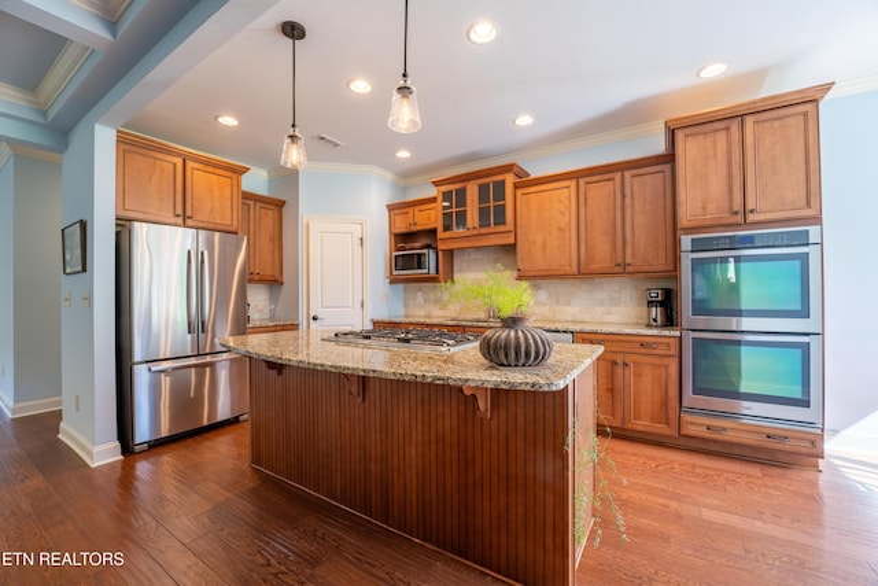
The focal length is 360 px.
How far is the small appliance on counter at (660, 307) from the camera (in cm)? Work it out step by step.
Edges: (660, 287), (660, 327)
Actual size ≈ 34.9 cm
Size in the image = 327 − 287 = 40 px
Distance = focal length × actual size ÷ size in the image = 360 × 34.9 ÷ 40 = 314.1 cm
